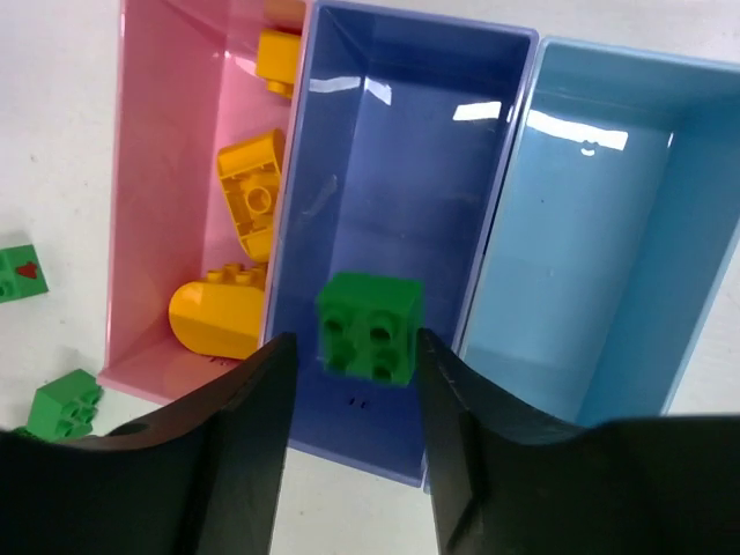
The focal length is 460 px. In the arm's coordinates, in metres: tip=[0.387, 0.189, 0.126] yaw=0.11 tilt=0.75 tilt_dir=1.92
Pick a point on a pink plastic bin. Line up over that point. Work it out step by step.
Pink plastic bin: pixel (193, 98)
Spot straight below the gripper: (363, 331)
Error right in the picture ≈ -0.094 m
Error up in the picture ≈ 0.096 m
Picture right, in the arm's axes = (cos(yaw), sin(yaw)) = (cos(0.11), sin(0.11)) = (0.994, 0.110)
Picture up, in the arm's axes = (-sin(yaw), cos(yaw)) = (-0.110, 0.994)
Move = error right × picture right + error up × picture up = -0.094 × (0.994, 0.110) + 0.096 × (-0.110, 0.994) = (-0.104, 0.085) m
Goal = tip + move = (0.387, 0.189) + (-0.104, 0.085) = (0.283, 0.274) m
Length of the move = √((-0.104)² + 0.085²) = 0.134 m
Lined up to begin with (within 0.02 m)? 0.134 ≥ 0.02, so no
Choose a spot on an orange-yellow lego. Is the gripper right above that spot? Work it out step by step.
Orange-yellow lego: pixel (216, 309)
Spot straight below the gripper: (363, 331)
Error right in the picture ≈ -0.087 m
Error up in the picture ≈ -0.004 m
Picture right, in the arm's axes = (cos(yaw), sin(yaw)) = (cos(0.11), sin(0.11)) = (0.994, 0.110)
Picture up, in the arm's axes = (-sin(yaw), cos(yaw)) = (-0.110, 0.994)
Move = error right × picture right + error up × picture up = -0.087 × (0.994, 0.110) + (-0.004) × (-0.110, 0.994) = (-0.086, -0.014) m
Goal = tip + move = (0.387, 0.189) + (-0.086, -0.014) = (0.301, 0.175) m
Length of the move = √((-0.086)² + (-0.014)²) = 0.087 m
Lined up (within 0.02 m)? 0.087 ≥ 0.02, so no
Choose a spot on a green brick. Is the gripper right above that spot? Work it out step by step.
Green brick: pixel (65, 405)
Spot straight below the gripper: (363, 331)
Error right in the picture ≈ -0.199 m
Error up in the picture ≈ -0.069 m
Picture right, in the arm's axes = (cos(yaw), sin(yaw)) = (cos(0.11), sin(0.11)) = (0.994, 0.110)
Picture up, in the arm's axes = (-sin(yaw), cos(yaw)) = (-0.110, 0.994)
Move = error right × picture right + error up × picture up = -0.199 × (0.994, 0.110) + (-0.069) × (-0.110, 0.994) = (-0.190, -0.090) m
Goal = tip + move = (0.387, 0.189) + (-0.190, -0.090) = (0.197, 0.099) m
Length of the move = √((-0.190)² + (-0.090)²) = 0.210 m
Lined up (within 0.02 m)? 0.210 ≥ 0.02, so no
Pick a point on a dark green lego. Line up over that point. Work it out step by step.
Dark green lego: pixel (21, 276)
Spot straight below the gripper: (363, 331)
Error right in the picture ≈ -0.231 m
Error up in the picture ≈ 0.006 m
Picture right, in the arm's axes = (cos(yaw), sin(yaw)) = (cos(0.11), sin(0.11)) = (0.994, 0.110)
Picture up, in the arm's axes = (-sin(yaw), cos(yaw)) = (-0.110, 0.994)
Move = error right × picture right + error up × picture up = -0.231 × (0.994, 0.110) + 0.006 × (-0.110, 0.994) = (-0.230, -0.019) m
Goal = tip + move = (0.387, 0.189) + (-0.230, -0.019) = (0.157, 0.170) m
Length of the move = √((-0.230)² + (-0.019)²) = 0.231 m
Lined up to begin with (within 0.02 m)? 0.231 ≥ 0.02, so no
